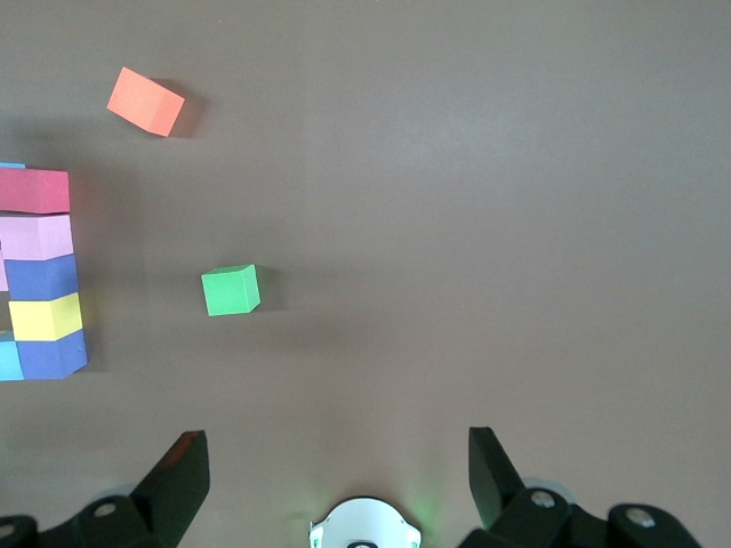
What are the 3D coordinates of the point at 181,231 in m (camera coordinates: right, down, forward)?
(-0.283, -0.068, 0.667)

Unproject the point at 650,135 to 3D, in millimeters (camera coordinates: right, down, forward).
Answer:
(400, -199, 620)

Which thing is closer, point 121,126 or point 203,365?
point 121,126

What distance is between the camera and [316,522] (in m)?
0.76

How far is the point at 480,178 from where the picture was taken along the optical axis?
0.64m

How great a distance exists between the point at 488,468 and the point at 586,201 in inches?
24.07

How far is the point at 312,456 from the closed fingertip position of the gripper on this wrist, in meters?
0.62

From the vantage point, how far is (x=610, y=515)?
101 millimetres

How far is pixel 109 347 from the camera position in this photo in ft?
2.32

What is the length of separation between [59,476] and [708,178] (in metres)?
1.14

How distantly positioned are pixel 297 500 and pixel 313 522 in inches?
1.97

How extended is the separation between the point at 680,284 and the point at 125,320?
85.9cm

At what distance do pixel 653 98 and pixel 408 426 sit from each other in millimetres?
604

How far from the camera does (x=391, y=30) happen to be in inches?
23.78

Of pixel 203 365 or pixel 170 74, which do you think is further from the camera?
pixel 203 365

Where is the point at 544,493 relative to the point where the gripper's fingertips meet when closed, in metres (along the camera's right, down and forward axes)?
(0.052, -0.008, -0.060)

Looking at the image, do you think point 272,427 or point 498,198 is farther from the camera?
point 272,427

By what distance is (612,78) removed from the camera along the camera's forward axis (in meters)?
0.61

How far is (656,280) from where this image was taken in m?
0.66

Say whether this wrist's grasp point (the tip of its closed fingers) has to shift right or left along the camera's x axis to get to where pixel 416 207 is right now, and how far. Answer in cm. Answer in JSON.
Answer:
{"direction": "right", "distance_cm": 8.1}

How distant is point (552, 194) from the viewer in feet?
2.10

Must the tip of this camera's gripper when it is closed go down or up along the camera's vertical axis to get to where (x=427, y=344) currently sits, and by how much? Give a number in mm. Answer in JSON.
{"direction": "down", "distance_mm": 47}

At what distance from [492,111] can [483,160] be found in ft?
0.22

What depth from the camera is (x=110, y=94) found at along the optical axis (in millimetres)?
632

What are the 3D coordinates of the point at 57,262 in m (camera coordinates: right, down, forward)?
(-0.457, -0.021, 0.645)
